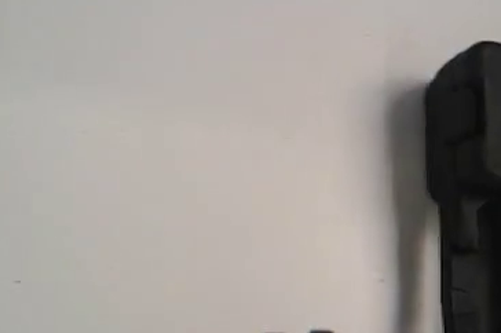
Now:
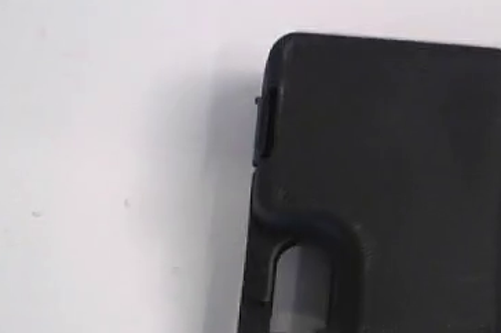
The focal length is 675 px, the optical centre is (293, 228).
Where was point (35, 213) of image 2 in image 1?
out of view
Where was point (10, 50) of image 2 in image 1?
out of view
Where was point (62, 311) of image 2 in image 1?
out of view
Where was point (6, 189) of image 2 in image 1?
out of view
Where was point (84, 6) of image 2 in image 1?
out of view
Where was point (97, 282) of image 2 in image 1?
out of view
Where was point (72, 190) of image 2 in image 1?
out of view
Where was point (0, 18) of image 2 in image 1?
out of view
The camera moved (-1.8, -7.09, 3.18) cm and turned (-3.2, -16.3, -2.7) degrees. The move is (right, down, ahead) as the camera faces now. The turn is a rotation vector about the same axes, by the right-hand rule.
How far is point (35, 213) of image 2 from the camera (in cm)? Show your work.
Match in image 1: out of view, so can't triangulate
Estimated depth ~ 34.0 cm
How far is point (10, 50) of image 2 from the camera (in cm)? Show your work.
Match in image 1: out of view, so can't triangulate
Estimated depth ~ 35.4 cm
